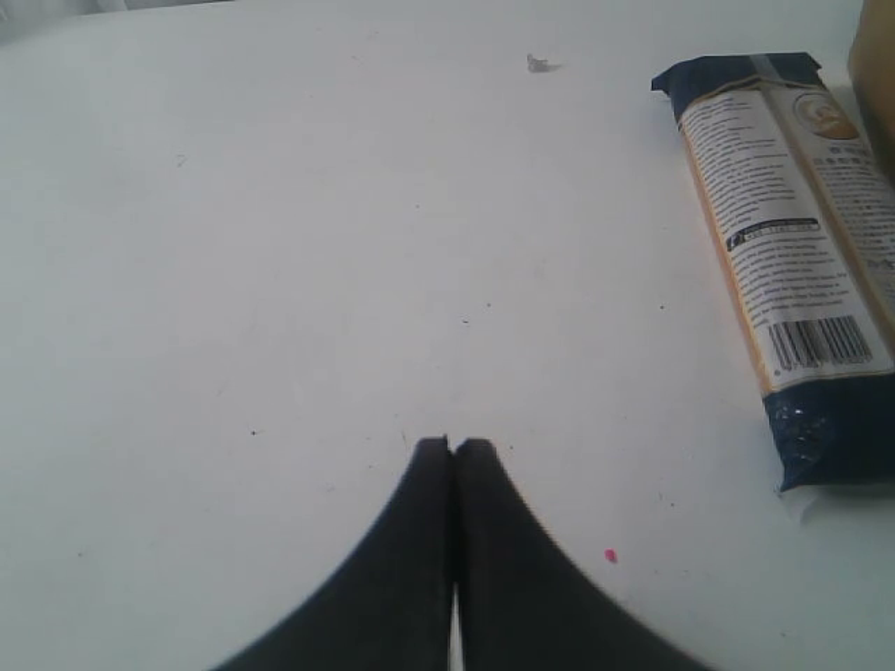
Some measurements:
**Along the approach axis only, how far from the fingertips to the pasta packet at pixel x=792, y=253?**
0.201 m

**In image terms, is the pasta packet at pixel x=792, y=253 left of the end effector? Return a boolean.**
false

